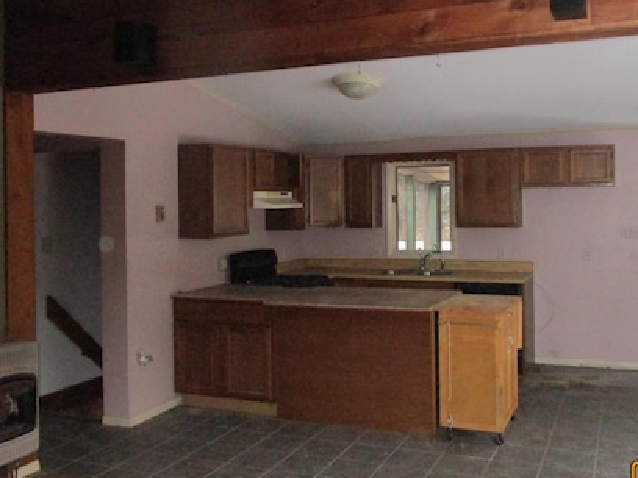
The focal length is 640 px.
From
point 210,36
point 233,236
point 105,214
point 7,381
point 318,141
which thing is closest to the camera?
point 210,36

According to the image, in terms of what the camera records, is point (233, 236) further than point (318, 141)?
No

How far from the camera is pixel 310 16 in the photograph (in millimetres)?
2631

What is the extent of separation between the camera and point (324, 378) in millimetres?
4671

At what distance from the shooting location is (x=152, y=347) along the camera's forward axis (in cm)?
497

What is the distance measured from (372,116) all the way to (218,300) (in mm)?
2263

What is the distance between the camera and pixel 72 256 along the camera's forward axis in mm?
5720

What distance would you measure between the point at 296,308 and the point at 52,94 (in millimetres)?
2182

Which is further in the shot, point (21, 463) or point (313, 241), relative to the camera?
point (313, 241)

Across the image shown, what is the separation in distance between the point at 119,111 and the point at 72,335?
219 centimetres

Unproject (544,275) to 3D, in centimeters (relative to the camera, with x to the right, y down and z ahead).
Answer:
(221, 36, 623)

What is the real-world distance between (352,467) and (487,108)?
3.22 metres

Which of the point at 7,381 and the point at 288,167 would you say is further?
the point at 288,167

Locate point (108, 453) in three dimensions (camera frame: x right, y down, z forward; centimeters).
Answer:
(-134, 137, 425)

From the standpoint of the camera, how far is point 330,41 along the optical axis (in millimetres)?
2595

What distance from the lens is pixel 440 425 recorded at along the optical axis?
4337mm

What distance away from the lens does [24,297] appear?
3774 mm

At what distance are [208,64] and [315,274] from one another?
3.93 meters

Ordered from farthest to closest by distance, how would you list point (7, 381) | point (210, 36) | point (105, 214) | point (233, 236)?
point (233, 236) → point (105, 214) → point (7, 381) → point (210, 36)

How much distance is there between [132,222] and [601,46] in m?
3.44

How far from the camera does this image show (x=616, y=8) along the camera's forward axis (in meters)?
2.11

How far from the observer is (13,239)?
3692mm

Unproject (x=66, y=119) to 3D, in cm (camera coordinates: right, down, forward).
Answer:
(-163, -78, 421)
